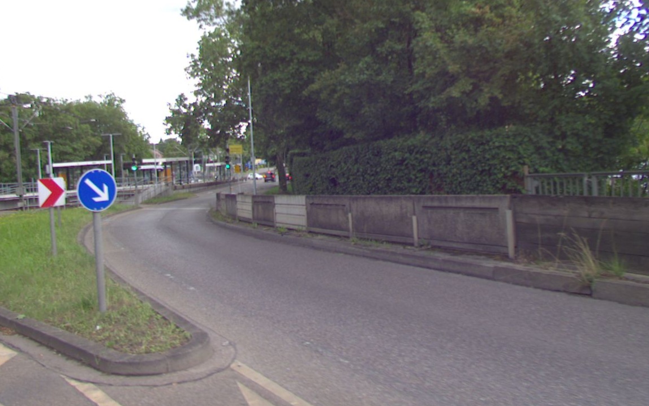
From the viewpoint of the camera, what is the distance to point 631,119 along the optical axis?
1013 cm

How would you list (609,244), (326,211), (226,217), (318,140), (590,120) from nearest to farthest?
(609,244), (590,120), (326,211), (318,140), (226,217)

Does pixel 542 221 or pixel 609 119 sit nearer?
pixel 542 221

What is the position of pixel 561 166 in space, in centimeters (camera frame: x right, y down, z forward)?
(428, -65, 1029)

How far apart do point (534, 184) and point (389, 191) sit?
422 cm

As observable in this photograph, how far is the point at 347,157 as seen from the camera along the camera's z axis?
15159mm

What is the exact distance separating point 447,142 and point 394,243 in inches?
111

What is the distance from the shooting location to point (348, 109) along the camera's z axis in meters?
13.8

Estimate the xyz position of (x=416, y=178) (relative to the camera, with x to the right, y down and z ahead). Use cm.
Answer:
(202, -53, 1250)

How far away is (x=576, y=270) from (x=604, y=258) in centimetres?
43

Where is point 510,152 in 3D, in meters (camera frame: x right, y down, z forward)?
(3.38, -0.90, 10.31)

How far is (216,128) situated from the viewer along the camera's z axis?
42.1 m

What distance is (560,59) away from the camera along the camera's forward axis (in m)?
9.77

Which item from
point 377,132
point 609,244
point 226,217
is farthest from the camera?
point 226,217

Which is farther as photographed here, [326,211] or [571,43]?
[326,211]

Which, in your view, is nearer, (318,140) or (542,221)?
(542,221)

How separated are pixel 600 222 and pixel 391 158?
20.6 ft

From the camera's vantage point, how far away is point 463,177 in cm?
1121

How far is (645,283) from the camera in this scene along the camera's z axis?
6.69m

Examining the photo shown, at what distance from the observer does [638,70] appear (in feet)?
30.9

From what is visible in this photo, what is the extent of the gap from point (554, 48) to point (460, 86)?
172 cm

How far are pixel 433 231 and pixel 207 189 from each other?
68.1m

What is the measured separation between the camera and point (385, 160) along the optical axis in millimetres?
13410
